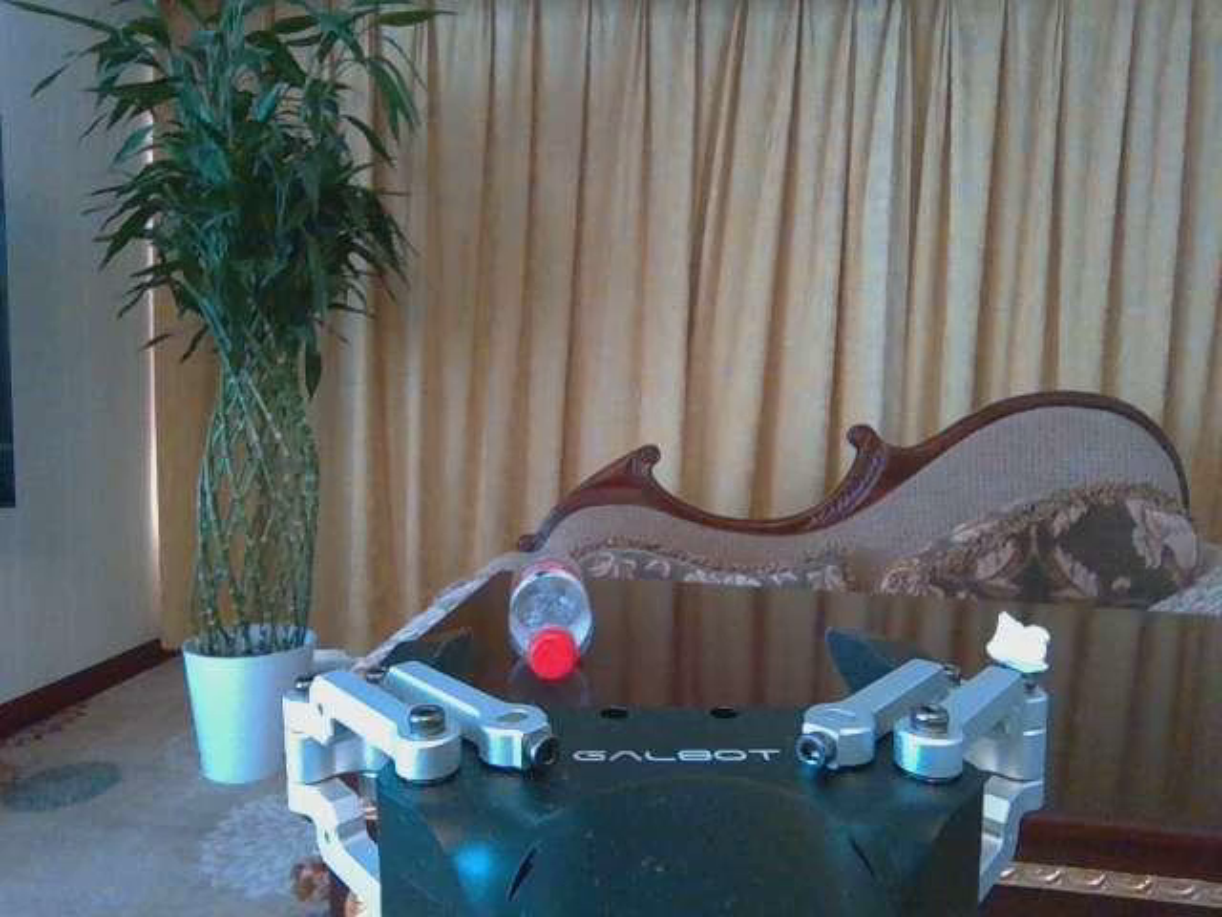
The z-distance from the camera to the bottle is 56.6 cm.
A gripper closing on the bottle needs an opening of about 5.9 cm.
